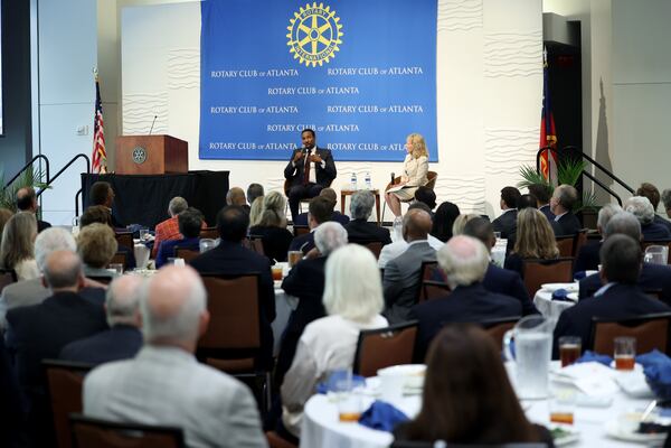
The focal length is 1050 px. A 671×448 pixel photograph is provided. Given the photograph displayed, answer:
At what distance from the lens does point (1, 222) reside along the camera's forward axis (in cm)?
721

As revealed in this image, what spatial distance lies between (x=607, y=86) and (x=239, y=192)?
6.64 m

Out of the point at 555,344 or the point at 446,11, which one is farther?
the point at 446,11

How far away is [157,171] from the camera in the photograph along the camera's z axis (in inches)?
519

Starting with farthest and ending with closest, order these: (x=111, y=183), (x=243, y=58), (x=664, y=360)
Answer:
1. (x=243, y=58)
2. (x=111, y=183)
3. (x=664, y=360)

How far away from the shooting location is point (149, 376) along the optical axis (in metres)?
2.75

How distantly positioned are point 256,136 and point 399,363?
1202 cm

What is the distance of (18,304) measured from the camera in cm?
507

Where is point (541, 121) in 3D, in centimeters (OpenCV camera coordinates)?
(277, -137, 1415)

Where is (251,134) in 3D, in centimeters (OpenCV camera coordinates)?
(-128, -135, 1597)

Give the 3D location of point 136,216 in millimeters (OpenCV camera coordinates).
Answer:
(-2487, -91, 13203)

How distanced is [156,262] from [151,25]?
948 centimetres

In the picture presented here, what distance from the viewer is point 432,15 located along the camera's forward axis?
1481 cm

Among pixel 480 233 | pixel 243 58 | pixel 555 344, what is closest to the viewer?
pixel 555 344

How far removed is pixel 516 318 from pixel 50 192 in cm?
1366

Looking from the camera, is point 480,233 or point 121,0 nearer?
point 480,233

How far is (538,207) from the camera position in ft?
33.7

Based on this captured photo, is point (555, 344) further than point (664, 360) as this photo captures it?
Yes

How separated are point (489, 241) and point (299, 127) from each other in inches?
384

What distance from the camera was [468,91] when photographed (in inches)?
577

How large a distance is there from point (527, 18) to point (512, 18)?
20 cm

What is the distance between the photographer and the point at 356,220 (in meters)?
8.24

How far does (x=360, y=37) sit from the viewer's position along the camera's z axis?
15195 millimetres
